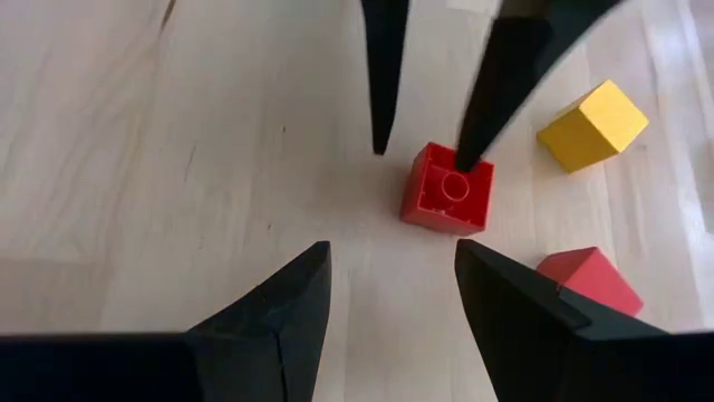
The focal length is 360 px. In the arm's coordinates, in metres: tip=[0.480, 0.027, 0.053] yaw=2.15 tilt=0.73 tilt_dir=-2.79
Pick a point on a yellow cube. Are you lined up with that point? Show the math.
Yellow cube: at (591, 125)
Where the gripper would land if it went straight down: (356, 284)
Error right in the picture ≈ 0.108 m
Error up in the picture ≈ 0.073 m
Picture right, in the arm's axes = (cos(yaw), sin(yaw)) = (cos(2.15), sin(2.15)) = (-0.547, 0.837)
Picture up, in the arm's axes = (-sin(yaw), cos(yaw)) = (-0.837, -0.547)
Move = error right * picture right + error up * picture up = 0.108 * (-0.547, 0.837) + 0.073 * (-0.837, -0.547) = (-0.120, 0.050) m
New position = tip + move = (0.480, 0.027) + (-0.120, 0.050) = (0.360, 0.077) m
Length of the move = sqrt((-0.120)^2 + 0.050^2) = 0.130 m
Lined up (within 0.02 m)? 0.130 >= 0.02, so no
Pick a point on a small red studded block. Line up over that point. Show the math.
Small red studded block: at (449, 189)
Where the gripper would land if it went straight down: (356, 284)
Error right in the picture ≈ 0.037 m
Error up in the picture ≈ 0.038 m
Picture right, in the arm's axes = (cos(yaw), sin(yaw)) = (cos(2.15), sin(2.15)) = (-0.547, 0.837)
Picture up, in the arm's axes = (-sin(yaw), cos(yaw)) = (-0.837, -0.547)
Move = error right * picture right + error up * picture up = 0.037 * (-0.547, 0.837) + 0.038 * (-0.837, -0.547) = (-0.052, 0.010) m
New position = tip + move = (0.480, 0.027) + (-0.052, 0.010) = (0.428, 0.037) m
Length of the move = sqrt((-0.052)^2 + 0.010^2) = 0.053 m
Lined up to begin with (within 0.02 m)? 0.053 >= 0.02, so no
